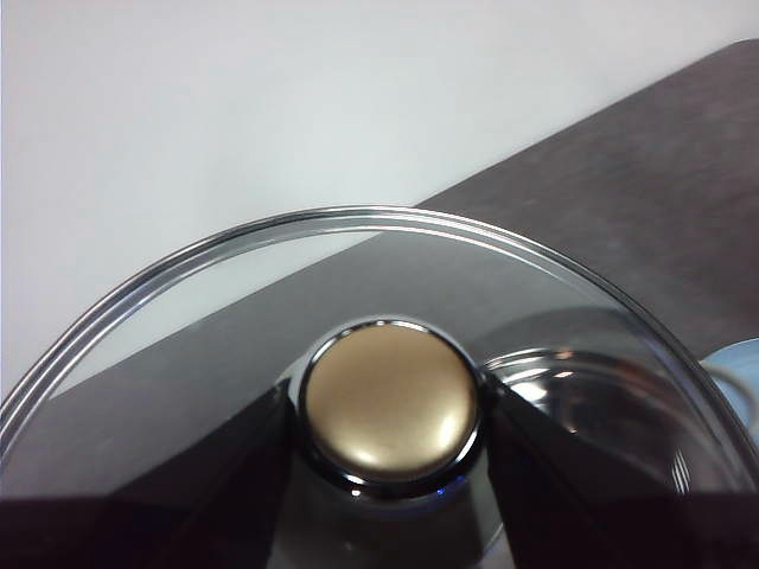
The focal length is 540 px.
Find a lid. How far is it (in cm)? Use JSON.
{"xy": [346, 385], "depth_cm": 11.3}
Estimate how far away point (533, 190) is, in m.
0.811
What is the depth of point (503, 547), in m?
0.142
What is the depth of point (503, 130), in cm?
83.4
